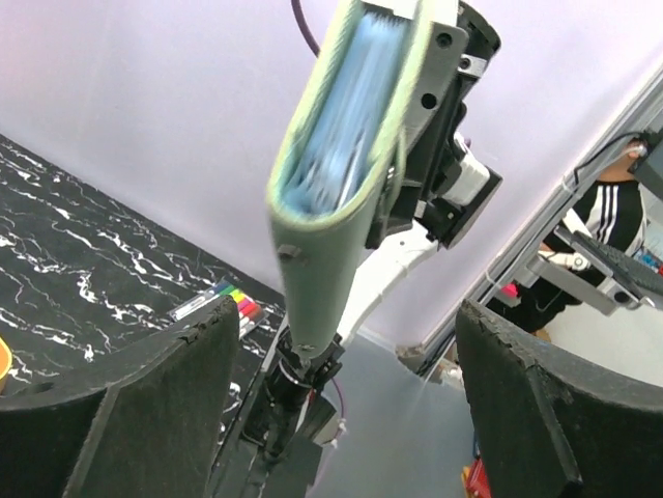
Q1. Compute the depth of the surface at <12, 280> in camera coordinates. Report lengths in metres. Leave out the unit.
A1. 0.602

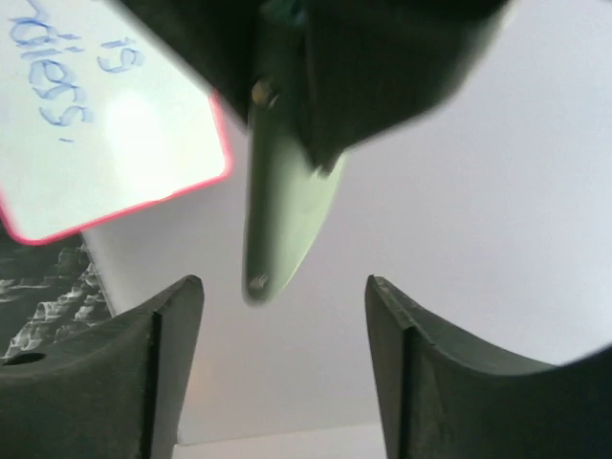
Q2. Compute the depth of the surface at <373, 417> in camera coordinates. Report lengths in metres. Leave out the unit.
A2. 0.813

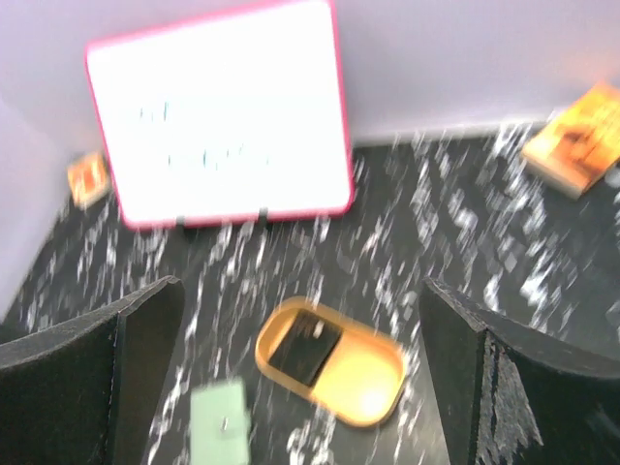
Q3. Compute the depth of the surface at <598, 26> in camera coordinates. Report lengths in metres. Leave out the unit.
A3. 0.566

